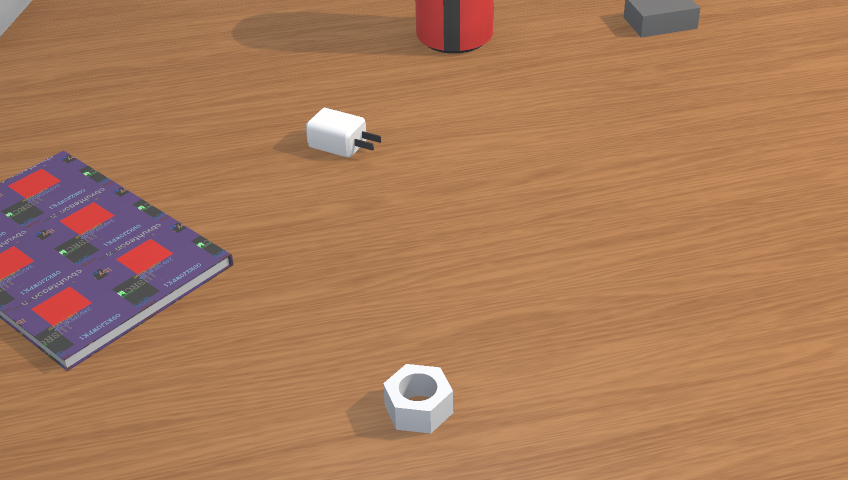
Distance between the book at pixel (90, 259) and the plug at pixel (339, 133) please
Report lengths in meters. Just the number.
0.227
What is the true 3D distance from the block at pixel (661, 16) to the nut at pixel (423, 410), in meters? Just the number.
0.557
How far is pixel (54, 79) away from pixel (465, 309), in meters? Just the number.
0.501
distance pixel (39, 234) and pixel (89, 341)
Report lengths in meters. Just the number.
0.136
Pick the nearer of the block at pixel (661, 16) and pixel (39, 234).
pixel (39, 234)
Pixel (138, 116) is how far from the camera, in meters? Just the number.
1.022
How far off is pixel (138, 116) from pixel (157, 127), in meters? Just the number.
0.028
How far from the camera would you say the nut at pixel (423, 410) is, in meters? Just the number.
0.707
